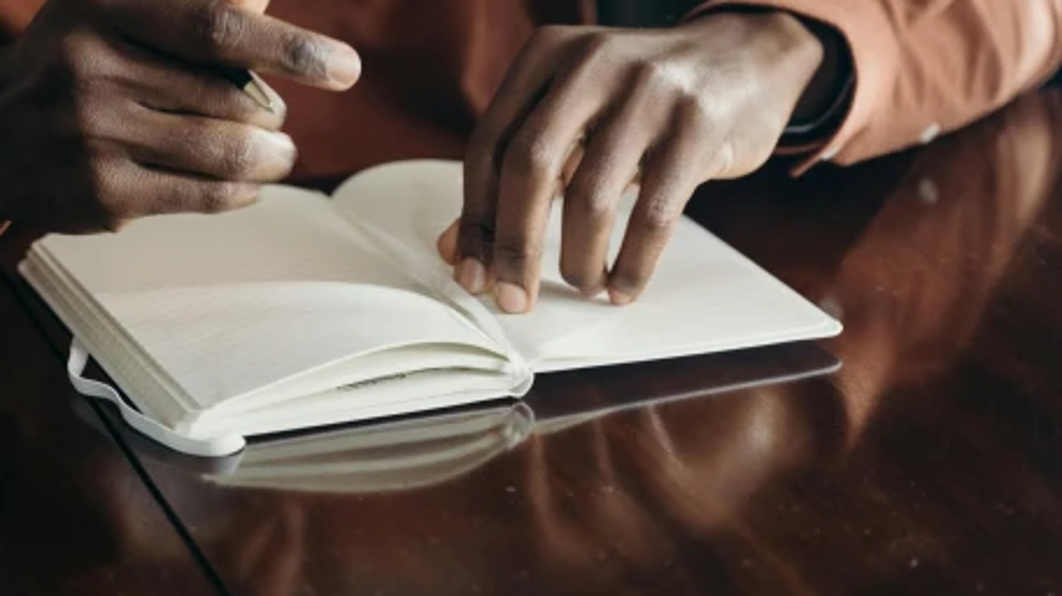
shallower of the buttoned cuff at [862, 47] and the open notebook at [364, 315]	the open notebook
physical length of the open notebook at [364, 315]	26.1 cm
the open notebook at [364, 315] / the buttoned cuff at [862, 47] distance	27.5 cm
